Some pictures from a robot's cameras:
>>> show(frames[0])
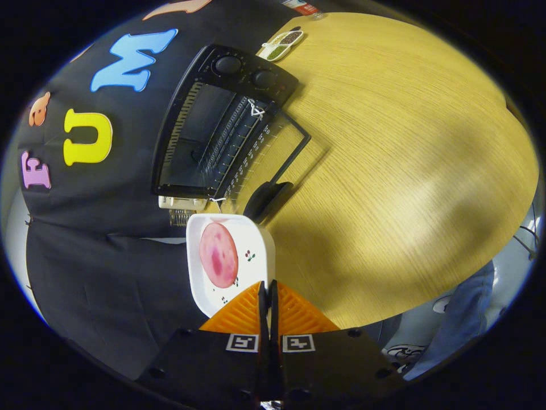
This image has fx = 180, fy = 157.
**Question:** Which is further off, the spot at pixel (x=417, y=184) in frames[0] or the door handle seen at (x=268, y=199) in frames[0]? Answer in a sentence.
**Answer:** Out of the spot at pixel (x=417, y=184) in frames[0] and the door handle seen at (x=268, y=199) in frames[0], the one further from the camera is the door handle seen at (x=268, y=199) in frames[0].

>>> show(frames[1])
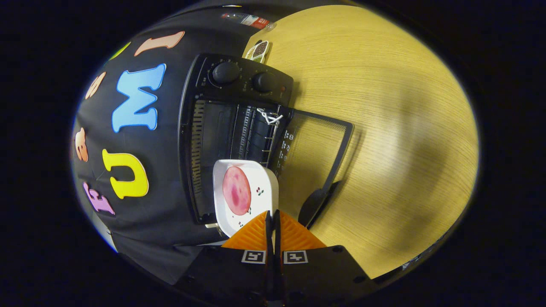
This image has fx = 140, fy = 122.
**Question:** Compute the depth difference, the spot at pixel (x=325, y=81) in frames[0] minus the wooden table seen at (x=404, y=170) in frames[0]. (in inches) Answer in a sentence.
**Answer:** Seen from the camera, the spot at pixel (x=325, y=81) in frames[0] lies further off than the wooden table seen at (x=404, y=170) in frames[0] by about 3 inches.

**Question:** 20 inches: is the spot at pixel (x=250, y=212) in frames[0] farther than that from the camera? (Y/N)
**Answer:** N

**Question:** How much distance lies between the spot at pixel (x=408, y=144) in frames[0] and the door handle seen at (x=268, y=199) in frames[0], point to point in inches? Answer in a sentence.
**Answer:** The segment joining the spot at pixel (x=408, y=144) in frames[0] and the door handle seen at (x=268, y=199) in frames[0] has a length of 8 inches.

